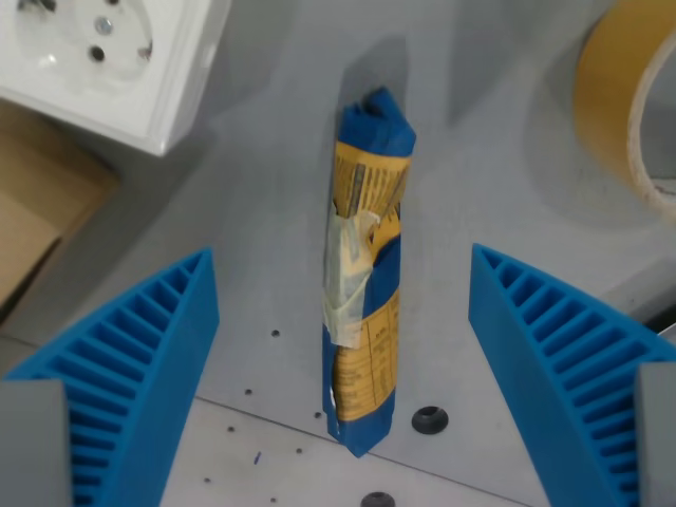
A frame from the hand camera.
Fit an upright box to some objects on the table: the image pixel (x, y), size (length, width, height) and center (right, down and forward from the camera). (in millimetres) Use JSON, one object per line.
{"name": "blue and yellow wrapper", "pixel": [375, 144], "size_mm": [148, 31, 37], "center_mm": [10, 12, 259]}

